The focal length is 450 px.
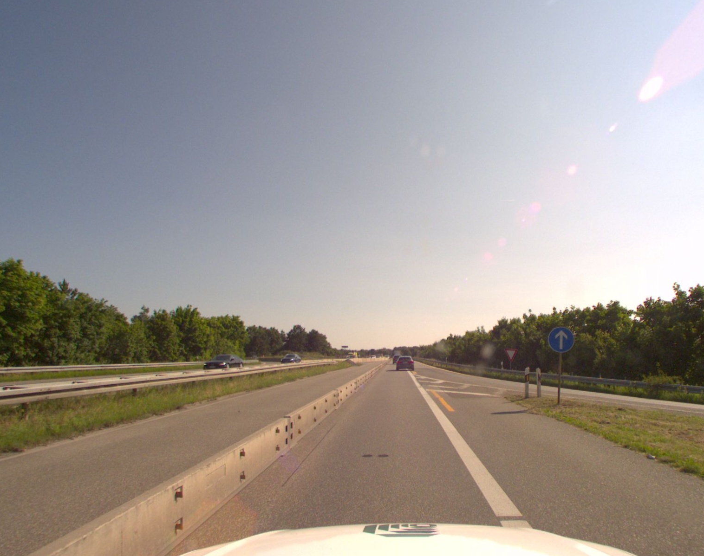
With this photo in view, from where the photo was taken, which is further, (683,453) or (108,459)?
(108,459)

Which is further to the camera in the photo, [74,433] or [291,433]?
[74,433]

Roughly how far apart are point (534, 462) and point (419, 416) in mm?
4901

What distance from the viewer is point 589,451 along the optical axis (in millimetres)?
6186

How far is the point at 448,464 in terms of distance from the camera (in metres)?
5.80

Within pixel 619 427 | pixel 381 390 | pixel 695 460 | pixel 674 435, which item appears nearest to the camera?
pixel 695 460

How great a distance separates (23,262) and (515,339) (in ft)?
131

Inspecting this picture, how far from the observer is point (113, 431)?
31.3ft

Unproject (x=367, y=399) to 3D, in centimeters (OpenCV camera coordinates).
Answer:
(56, 408, 1481)

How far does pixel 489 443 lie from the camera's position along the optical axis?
7033 millimetres

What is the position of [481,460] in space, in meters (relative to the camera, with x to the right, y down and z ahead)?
(1.85, 2.55, 5.95)

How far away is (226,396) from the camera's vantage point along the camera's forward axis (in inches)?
677

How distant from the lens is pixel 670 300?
1166 inches

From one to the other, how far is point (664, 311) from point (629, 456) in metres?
26.9

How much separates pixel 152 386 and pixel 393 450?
10.8 metres

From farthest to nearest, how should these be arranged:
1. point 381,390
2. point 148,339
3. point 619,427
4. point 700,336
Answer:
1. point 148,339
2. point 700,336
3. point 381,390
4. point 619,427

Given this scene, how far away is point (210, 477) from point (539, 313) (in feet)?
148

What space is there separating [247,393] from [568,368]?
78.2 ft

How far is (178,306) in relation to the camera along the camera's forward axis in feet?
211

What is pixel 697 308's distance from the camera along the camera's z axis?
26.0m

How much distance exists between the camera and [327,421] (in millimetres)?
10036

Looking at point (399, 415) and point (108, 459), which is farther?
point (399, 415)

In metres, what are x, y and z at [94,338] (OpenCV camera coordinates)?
(-21.64, 5.31, 40.24)
